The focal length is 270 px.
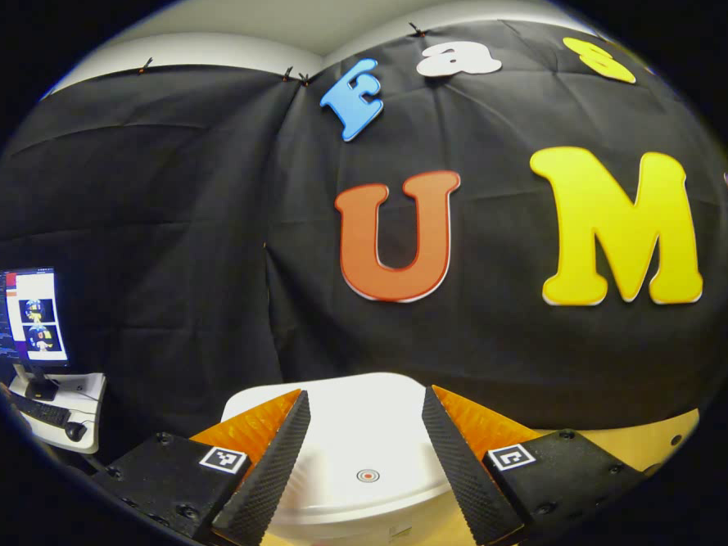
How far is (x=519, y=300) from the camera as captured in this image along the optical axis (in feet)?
1.227

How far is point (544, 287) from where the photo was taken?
34.7 cm

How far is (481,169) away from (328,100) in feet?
1.891

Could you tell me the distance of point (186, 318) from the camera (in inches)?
24.69

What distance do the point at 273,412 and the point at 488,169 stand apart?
0.494m

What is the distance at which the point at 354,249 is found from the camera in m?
0.589

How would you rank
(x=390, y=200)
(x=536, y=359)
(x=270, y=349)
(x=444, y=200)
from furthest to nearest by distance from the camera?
1. (x=270, y=349)
2. (x=390, y=200)
3. (x=444, y=200)
4. (x=536, y=359)

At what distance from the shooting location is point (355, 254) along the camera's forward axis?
1.925ft

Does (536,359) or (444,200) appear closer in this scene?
(536,359)

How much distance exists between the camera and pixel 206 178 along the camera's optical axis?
2.093 ft

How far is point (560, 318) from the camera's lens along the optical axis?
0.327m

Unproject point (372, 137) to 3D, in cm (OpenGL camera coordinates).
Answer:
(1.8, 38.3, -56.9)

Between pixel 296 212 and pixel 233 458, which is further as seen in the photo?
pixel 296 212

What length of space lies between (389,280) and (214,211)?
55.4 cm

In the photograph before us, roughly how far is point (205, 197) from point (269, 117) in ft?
1.271

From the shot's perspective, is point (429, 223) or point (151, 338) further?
point (151, 338)

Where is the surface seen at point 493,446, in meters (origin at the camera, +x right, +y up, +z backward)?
(0.050, -0.075, -0.070)

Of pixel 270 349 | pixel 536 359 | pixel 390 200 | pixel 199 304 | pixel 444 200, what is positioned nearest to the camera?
pixel 536 359

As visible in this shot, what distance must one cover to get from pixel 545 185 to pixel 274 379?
91.4cm

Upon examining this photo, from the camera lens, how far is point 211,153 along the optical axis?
635mm

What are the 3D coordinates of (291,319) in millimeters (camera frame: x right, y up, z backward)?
(-209, -151, -726)

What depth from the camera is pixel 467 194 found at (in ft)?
1.411

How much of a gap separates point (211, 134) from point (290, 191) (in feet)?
1.233
